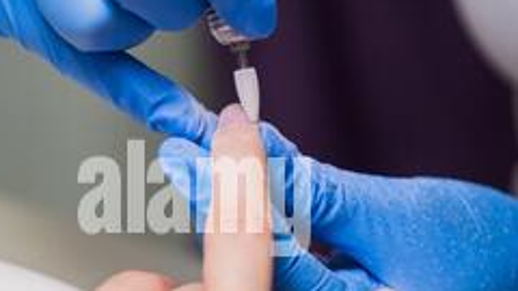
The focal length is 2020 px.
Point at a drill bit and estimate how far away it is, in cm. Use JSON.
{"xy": [242, 65], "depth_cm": 49.1}
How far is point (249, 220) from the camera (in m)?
0.45
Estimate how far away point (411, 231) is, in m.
0.50
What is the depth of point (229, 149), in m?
0.46
